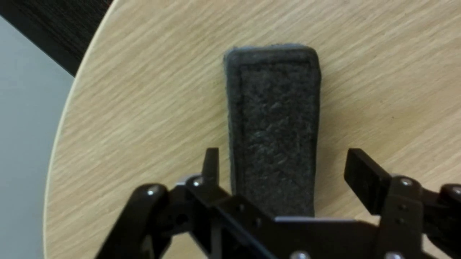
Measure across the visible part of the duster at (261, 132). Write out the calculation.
Physical span ≈ 5.0 cm
Opposite edges: (228, 134), (318, 129)
Apparent span = √((318 − 228)² + (134 − 129)²) = 90 px
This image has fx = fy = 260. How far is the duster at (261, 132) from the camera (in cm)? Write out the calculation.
Distance = focal length × physical span ÷ apparent span = 260 × 5.0 ÷ 90 = 14.4 cm
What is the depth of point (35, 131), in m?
0.524
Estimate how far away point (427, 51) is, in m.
0.156
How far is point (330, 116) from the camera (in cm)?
16.8
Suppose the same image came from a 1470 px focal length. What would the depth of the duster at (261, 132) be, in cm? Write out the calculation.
Distance = focal length × physical span ÷ apparent span = 1470 × 5.0 ÷ 90 = 81.7 cm
